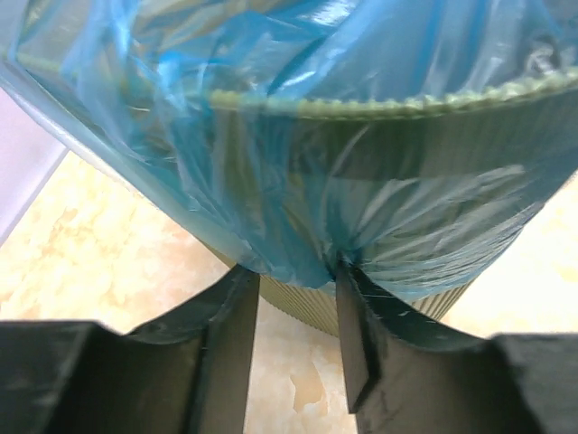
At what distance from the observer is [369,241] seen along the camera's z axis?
0.357 ft

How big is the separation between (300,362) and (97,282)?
0.266 m

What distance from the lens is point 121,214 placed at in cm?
47.0

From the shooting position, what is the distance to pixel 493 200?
0.096m

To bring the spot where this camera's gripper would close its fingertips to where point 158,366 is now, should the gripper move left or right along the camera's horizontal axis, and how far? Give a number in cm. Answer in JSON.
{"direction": "left", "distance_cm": 2.0}

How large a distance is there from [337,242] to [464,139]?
0.164 feet

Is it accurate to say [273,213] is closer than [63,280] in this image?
Yes

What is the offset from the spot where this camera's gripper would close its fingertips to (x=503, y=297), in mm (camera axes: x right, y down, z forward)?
(190, 53, 168)

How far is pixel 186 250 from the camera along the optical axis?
416 mm

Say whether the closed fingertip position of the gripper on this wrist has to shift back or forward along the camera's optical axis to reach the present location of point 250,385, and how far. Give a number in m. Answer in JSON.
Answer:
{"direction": "forward", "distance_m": 0.172}

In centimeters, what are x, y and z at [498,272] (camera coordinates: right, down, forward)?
(19.2, 5.2, 32.9)

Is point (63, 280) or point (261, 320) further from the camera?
point (63, 280)

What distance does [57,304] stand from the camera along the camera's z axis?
1.362 ft

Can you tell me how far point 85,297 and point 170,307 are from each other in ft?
0.378

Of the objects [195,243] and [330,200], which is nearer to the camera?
[330,200]

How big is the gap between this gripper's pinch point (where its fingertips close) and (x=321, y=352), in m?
0.206

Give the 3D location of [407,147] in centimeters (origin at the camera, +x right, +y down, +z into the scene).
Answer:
(2.4, -1.4, 7.3)

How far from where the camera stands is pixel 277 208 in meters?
0.095

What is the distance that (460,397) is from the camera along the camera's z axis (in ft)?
0.135

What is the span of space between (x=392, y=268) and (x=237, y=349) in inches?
2.61

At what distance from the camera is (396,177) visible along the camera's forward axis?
8.1cm

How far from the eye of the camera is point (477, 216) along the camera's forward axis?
4.08 inches

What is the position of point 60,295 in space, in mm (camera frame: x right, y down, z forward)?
(-282, 94, 421)

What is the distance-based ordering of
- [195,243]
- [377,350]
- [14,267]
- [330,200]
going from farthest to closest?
1. [14,267]
2. [195,243]
3. [330,200]
4. [377,350]

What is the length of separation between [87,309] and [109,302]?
0.093ft

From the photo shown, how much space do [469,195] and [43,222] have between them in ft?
1.858

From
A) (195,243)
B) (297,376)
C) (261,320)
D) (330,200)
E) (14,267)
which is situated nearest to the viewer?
(330,200)
